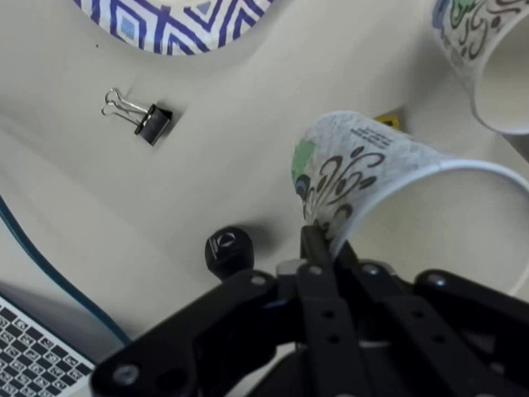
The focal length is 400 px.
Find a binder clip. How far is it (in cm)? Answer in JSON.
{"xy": [151, 119], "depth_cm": 34.8}
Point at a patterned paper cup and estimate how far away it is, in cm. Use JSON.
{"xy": [430, 210], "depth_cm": 19.9}
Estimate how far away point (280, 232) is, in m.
0.478
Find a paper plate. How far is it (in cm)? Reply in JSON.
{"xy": [180, 29], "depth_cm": 28.2}
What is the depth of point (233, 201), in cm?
43.7
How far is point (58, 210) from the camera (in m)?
0.431
